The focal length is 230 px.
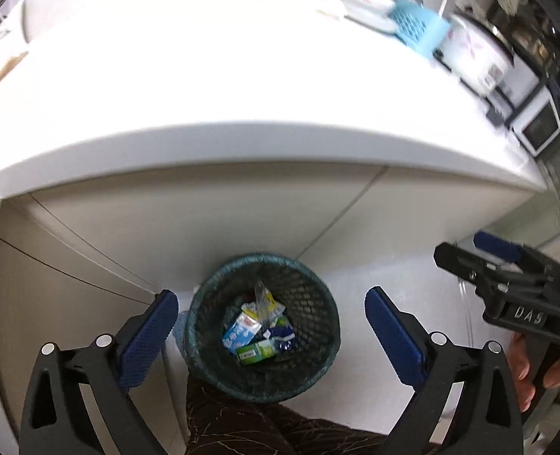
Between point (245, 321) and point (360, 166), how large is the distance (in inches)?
18.83

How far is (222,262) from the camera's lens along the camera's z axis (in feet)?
1.513

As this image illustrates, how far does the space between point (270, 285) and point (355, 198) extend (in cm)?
32.1

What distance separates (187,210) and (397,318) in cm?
23.0

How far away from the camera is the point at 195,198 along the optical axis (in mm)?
226

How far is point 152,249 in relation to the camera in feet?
1.068

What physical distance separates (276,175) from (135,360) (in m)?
0.192

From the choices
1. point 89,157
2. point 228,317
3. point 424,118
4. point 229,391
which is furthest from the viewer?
point 228,317

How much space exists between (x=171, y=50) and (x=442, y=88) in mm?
406

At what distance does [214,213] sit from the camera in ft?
0.863

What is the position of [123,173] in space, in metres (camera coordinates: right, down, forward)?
(-0.131, -0.046, 0.161)

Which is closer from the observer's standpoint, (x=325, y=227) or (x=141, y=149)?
(x=141, y=149)

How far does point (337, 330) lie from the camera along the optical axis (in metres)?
0.400

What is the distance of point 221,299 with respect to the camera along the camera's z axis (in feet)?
1.541

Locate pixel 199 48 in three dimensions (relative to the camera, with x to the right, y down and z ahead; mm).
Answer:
(-66, -151, 145)

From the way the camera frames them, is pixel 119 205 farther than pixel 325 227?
No

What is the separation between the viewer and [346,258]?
0.652 meters

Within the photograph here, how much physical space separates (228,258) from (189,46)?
36.9cm

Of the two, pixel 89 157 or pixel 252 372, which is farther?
pixel 252 372

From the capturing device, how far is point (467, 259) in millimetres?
113

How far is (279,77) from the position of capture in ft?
0.466

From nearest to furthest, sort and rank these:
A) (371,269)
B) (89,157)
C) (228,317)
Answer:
(89,157) → (228,317) → (371,269)

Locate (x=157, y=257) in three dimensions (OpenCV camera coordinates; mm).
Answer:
(-213, 52, 365)
